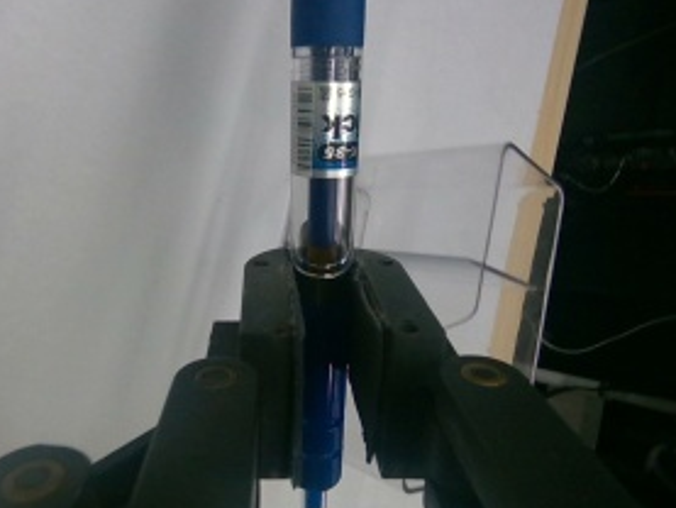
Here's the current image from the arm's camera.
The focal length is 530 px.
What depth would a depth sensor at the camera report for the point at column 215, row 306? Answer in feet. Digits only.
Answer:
0.7
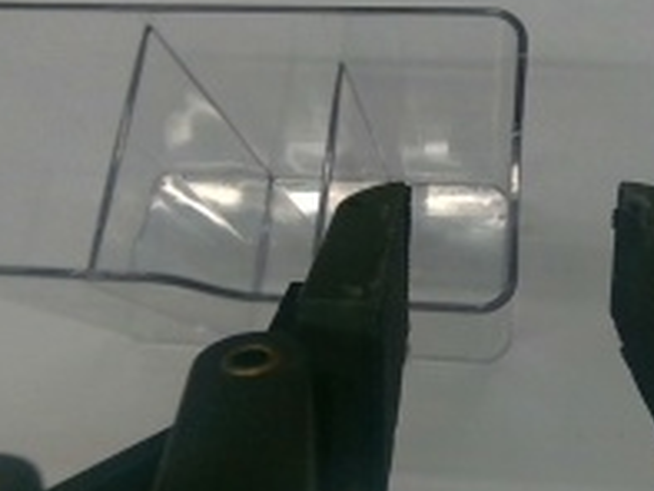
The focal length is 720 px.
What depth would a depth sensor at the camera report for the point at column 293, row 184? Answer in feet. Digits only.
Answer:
0.8
